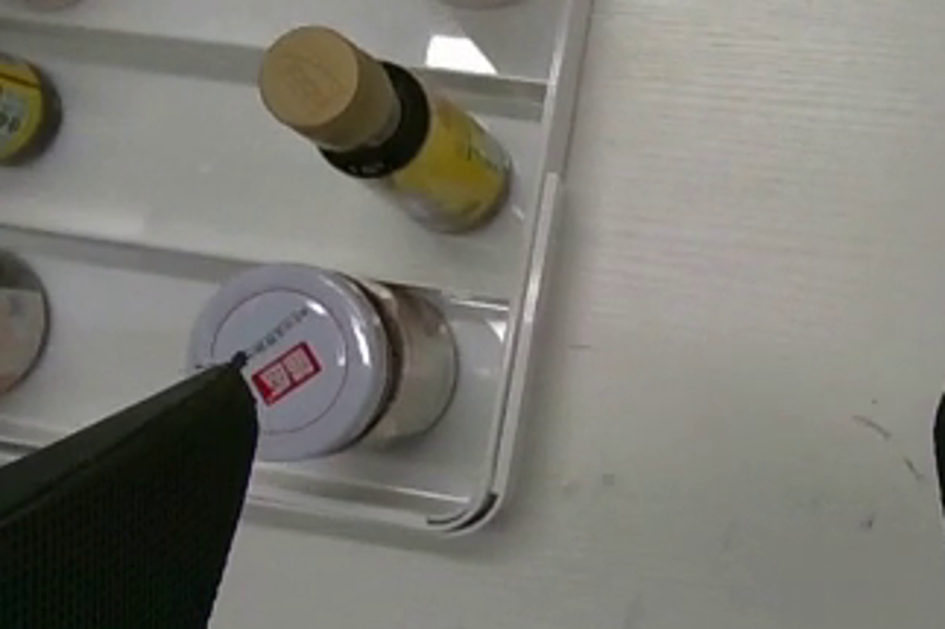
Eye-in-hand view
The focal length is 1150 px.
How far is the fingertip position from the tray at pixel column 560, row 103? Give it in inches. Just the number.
11.2
